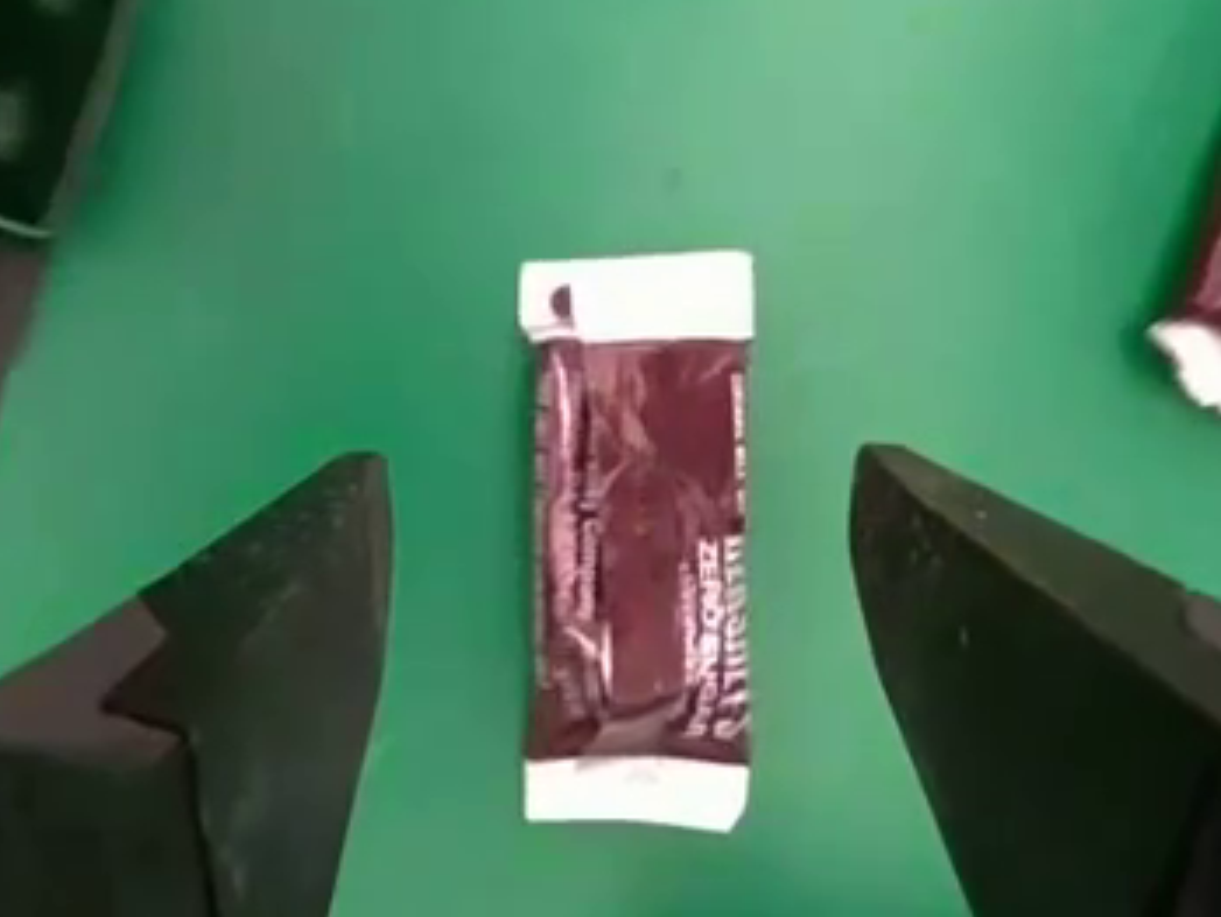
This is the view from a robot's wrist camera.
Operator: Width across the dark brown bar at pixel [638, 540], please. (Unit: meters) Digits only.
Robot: 0.028
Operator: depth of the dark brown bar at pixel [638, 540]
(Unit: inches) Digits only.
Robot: 6.0
